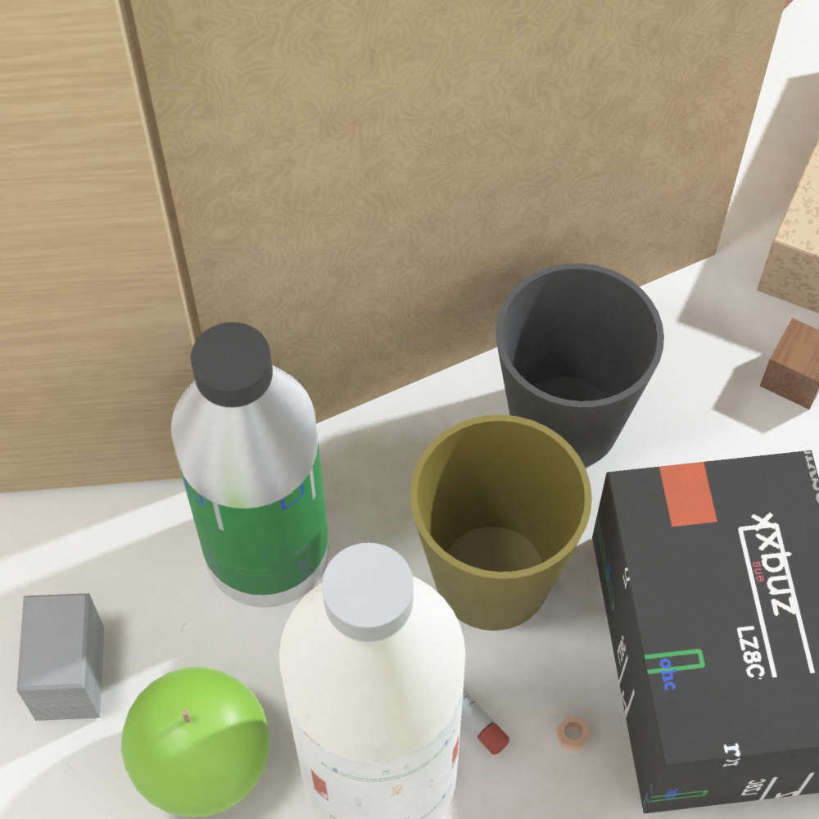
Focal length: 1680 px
Taking depth into account, the box at (716,626) and the cup at (578,352) are 0.17 m apart.
The estimated depth of the nut at (576,724) from the camera is 0.74 m.
The distance separating the nut at (576,724) and point (772,288) is roughly 0.25 m.
From where the picture was taken, the box at (716,626) is about 0.70 m away.
Along the camera's viewing axis, the cup at (578,352) is 0.81 m out.
